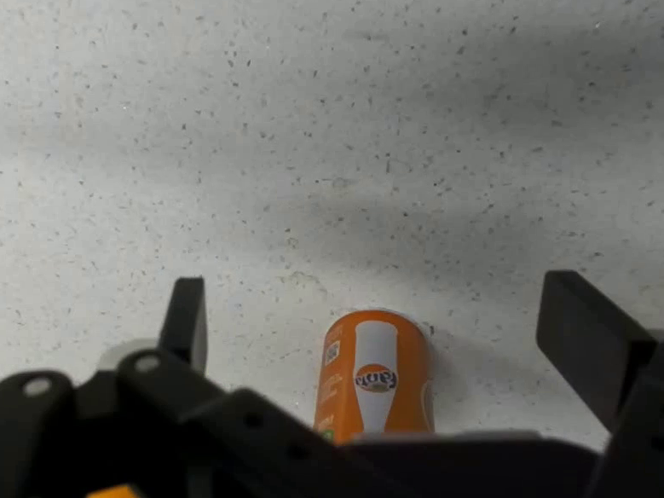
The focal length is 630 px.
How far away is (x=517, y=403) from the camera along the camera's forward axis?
353 mm

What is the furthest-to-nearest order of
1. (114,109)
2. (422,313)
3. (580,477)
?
(422,313) → (114,109) → (580,477)

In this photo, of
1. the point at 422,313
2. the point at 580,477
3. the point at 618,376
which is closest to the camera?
the point at 580,477

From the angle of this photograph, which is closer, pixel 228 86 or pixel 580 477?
pixel 580 477

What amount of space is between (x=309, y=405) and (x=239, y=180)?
0.482 ft

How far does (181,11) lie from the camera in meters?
0.259

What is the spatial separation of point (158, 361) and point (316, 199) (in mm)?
192

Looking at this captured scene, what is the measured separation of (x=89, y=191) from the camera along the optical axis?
30.6cm

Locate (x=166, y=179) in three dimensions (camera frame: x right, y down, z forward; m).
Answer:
(-0.081, -0.034, 0.299)

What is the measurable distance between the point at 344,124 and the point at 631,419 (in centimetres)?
20.1

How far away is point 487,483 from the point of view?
9.3 centimetres

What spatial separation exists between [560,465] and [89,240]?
0.915 feet

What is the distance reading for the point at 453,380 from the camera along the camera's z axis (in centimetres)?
34.9

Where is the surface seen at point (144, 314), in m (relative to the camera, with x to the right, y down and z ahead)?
(-0.106, 0.037, 0.345)

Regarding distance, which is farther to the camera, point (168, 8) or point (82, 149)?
point (82, 149)

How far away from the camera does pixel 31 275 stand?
33.7 centimetres

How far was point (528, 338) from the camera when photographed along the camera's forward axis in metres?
0.330

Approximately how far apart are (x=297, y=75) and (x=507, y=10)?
3.39 inches

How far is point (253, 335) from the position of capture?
345 millimetres

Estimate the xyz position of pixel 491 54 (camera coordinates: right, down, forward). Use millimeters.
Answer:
(63, -79, 261)

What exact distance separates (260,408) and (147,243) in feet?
0.789

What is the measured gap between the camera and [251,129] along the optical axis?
0.929 feet

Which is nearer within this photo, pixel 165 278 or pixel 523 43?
pixel 523 43
